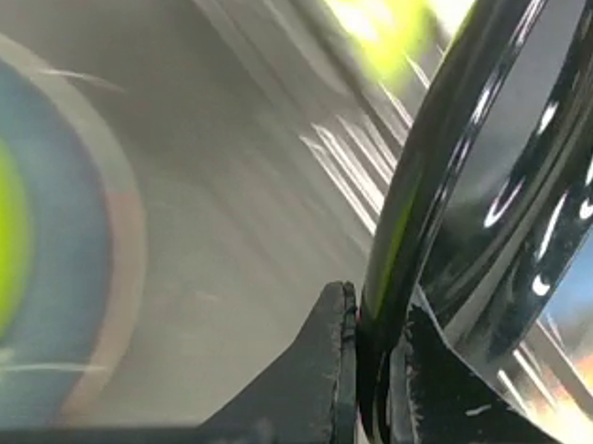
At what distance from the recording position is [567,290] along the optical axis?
1.335ft

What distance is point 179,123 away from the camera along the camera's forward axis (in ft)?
1.35

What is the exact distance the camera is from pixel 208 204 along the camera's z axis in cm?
40.6

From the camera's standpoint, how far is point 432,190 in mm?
99

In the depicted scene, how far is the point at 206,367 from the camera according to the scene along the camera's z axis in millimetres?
382

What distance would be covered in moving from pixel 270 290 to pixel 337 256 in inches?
1.94

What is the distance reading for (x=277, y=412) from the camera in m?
0.09

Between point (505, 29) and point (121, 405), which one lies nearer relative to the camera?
point (505, 29)

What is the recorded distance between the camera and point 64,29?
39.6 cm

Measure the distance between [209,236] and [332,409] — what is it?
32.1 centimetres

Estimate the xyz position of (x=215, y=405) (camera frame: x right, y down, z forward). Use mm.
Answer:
(-40, 93, 379)

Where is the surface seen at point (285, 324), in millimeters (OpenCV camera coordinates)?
(-6, 56, 408)

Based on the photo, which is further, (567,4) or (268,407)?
(567,4)

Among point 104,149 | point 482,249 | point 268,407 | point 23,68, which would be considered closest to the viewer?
point 268,407

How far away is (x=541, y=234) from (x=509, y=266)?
0.01 meters

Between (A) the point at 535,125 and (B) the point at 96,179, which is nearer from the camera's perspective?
(A) the point at 535,125

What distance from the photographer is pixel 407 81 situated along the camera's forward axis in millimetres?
329

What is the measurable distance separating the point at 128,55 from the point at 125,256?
0.11 m

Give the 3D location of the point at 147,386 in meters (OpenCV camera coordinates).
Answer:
(-0.071, 0.080, 0.367)

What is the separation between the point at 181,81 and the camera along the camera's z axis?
1.375ft

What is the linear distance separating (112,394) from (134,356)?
2.0 centimetres

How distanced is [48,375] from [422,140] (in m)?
0.26

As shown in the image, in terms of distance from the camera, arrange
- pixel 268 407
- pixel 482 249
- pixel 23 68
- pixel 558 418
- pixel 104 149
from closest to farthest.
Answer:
pixel 268 407 → pixel 482 249 → pixel 23 68 → pixel 104 149 → pixel 558 418
